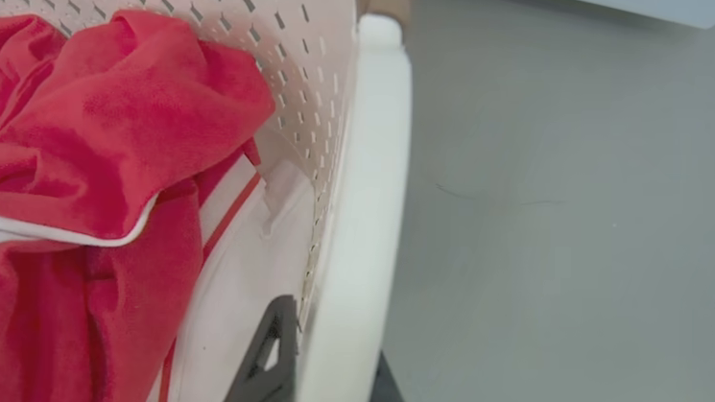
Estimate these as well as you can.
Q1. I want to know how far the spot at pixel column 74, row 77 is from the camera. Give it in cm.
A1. approx. 15.2 centimetres

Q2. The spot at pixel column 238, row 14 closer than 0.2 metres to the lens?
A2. yes

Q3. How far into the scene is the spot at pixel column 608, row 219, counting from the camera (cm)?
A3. approx. 24.3 centimetres

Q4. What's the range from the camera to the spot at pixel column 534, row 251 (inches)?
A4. approx. 9.4 inches

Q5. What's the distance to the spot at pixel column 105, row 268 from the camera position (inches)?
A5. approx. 6.0 inches

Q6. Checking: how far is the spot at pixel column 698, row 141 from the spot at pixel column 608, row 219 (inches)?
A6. approx. 2.4 inches

